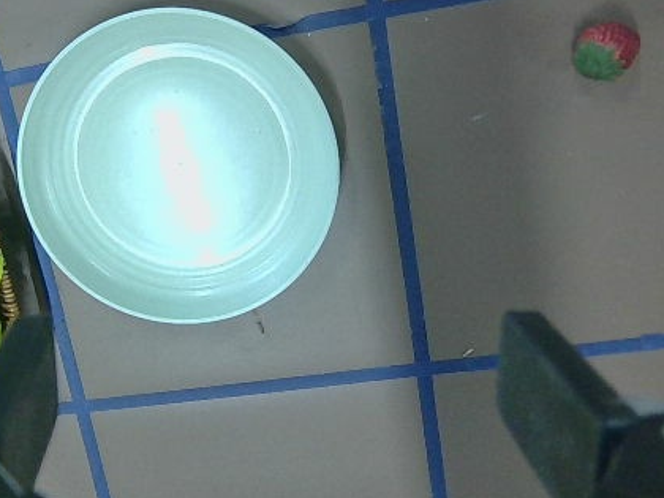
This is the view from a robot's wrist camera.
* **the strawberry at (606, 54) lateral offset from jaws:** Right by 189 millimetres.
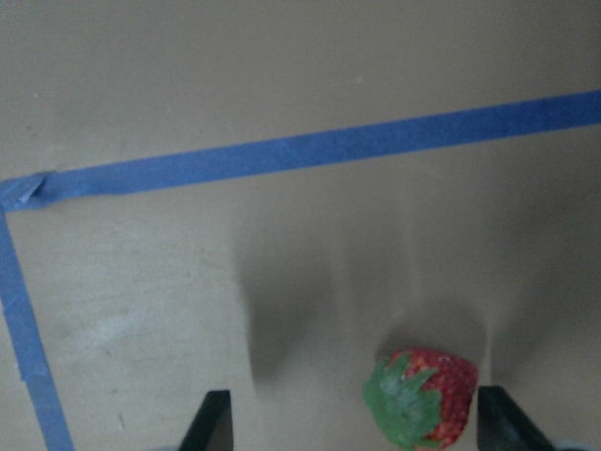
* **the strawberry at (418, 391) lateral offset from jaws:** Right by 18 millimetres.
